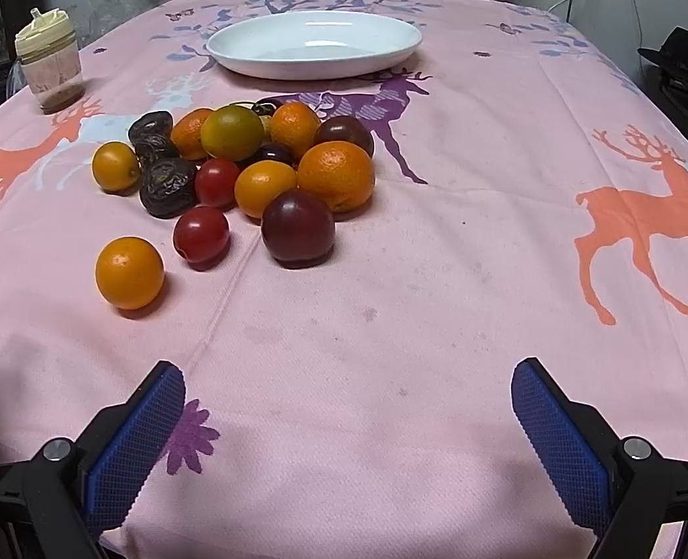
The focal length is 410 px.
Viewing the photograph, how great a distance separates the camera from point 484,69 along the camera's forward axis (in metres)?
0.413

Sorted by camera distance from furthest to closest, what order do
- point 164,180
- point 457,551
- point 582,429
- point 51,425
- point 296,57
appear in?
point 296,57 > point 164,180 > point 51,425 > point 457,551 > point 582,429

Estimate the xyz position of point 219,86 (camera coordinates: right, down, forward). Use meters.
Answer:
(-0.133, -0.201, 0.381)

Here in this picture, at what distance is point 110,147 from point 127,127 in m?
0.107

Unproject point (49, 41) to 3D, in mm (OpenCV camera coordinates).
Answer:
(-349, -269, 321)

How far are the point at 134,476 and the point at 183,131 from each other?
25.6cm

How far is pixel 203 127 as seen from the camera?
0.236 meters

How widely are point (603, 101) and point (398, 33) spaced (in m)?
0.266

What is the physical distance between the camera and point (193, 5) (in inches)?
26.08

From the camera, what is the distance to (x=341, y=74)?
0.356m

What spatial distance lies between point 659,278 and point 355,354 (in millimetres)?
197

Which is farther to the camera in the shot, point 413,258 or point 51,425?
point 413,258

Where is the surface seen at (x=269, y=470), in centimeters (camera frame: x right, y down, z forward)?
(-2.6, 6.8, 13.1)

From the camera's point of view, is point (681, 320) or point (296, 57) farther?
point (296, 57)

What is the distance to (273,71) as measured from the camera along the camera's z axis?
13.65 inches

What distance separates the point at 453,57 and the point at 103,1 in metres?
1.500

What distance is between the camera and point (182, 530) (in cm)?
11.2

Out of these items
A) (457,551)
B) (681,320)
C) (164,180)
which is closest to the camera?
(457,551)

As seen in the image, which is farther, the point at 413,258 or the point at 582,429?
the point at 413,258

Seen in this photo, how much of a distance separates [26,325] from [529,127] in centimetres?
40.8

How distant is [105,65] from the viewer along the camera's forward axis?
46.6 cm

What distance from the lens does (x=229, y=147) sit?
235mm

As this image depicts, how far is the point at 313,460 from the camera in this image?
0.445 ft
